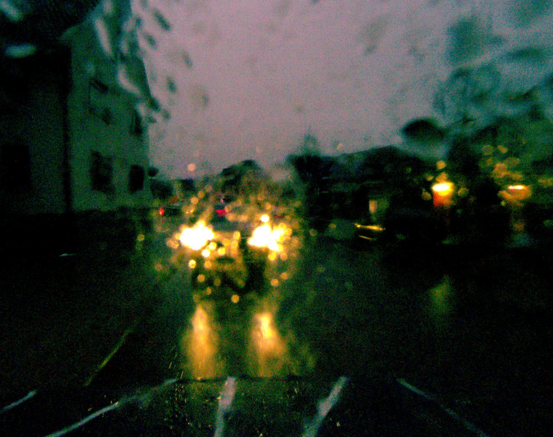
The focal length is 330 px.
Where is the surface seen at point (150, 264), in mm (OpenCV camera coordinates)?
(-3701, 1332, 9234)

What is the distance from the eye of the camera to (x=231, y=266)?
23.2 feet

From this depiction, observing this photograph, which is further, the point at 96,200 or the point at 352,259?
the point at 96,200

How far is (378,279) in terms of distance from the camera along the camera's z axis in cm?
789

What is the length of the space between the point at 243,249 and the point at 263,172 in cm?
7132

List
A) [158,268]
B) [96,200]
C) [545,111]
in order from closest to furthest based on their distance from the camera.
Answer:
[158,268] < [96,200] < [545,111]

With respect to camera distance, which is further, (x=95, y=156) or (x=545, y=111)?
(x=545, y=111)

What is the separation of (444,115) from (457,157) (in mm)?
1203

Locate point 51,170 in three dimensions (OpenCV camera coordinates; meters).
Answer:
(-7.26, -1.53, 9.75)

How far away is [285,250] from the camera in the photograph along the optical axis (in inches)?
490

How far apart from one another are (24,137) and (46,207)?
7.84 feet

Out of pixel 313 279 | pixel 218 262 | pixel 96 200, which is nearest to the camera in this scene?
pixel 218 262

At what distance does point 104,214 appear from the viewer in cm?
1204

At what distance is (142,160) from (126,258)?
8112mm

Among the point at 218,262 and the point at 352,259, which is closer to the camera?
the point at 218,262

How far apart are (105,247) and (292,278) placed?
814 cm

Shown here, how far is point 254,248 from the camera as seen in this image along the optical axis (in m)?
7.25

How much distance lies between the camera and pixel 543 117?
98.6 ft

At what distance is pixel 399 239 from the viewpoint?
11.6m

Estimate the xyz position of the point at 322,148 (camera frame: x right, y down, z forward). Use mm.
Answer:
(2922, -4707, 23023)

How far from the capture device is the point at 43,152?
9.74 m

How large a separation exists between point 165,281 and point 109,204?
23.2 ft

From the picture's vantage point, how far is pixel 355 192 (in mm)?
46147
